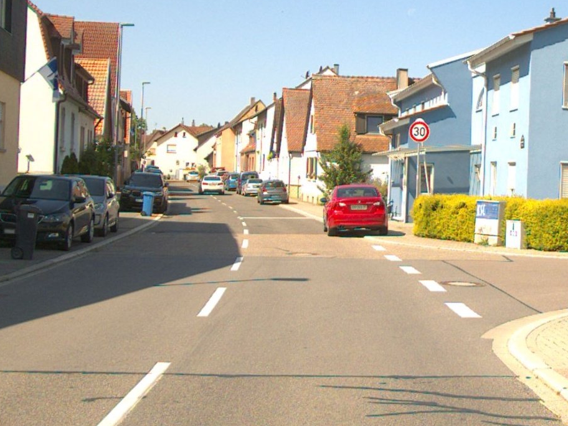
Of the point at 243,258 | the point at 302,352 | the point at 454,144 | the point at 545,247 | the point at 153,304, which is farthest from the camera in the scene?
the point at 454,144

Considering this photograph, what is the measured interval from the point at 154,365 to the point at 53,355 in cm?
108

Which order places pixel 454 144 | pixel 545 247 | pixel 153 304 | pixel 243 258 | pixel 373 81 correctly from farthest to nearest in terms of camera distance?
pixel 373 81, pixel 454 144, pixel 545 247, pixel 243 258, pixel 153 304

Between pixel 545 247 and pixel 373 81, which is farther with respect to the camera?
pixel 373 81

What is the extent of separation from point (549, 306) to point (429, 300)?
5.37 feet

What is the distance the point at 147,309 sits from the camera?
12.5 meters

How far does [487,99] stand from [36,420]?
29.1 meters

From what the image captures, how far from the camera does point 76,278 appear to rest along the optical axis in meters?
16.3

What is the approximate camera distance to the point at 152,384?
26.1ft

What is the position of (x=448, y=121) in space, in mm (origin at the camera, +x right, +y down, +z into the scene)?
(6420, -3438, 38944)

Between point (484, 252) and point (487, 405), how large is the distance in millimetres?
16766

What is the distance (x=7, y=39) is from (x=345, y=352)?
23.2 meters

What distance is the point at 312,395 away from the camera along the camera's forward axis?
7.51 m

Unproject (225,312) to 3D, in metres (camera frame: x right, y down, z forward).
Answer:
(-0.69, 1.14, 12.29)

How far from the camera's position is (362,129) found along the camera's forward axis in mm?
61370

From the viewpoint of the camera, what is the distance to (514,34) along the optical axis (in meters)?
28.1

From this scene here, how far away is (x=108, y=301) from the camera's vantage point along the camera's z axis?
43.1 ft

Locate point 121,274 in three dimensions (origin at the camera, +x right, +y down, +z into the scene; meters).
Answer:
(-2.64, 0.96, 16.95)

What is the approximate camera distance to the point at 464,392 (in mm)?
7679

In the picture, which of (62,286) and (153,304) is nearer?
(153,304)

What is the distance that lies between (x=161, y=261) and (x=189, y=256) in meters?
1.40

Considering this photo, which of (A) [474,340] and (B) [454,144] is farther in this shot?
(B) [454,144]

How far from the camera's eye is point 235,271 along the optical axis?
57.9 feet
